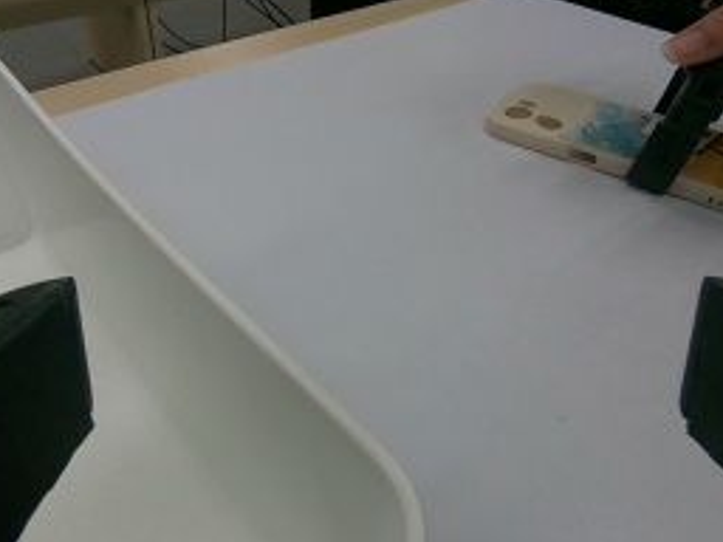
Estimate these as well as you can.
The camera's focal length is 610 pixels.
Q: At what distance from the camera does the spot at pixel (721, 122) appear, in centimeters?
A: 43.7 centimeters, roughly.
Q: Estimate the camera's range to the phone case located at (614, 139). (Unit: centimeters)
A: Estimated at 37.9 centimeters.
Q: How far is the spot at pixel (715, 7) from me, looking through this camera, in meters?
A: 0.305 meters from the camera.
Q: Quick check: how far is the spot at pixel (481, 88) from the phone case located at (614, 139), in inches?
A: Looks like 4.7 inches.
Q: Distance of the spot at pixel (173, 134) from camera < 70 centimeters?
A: yes
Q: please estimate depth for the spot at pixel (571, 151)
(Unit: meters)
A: Close to 0.378 meters.
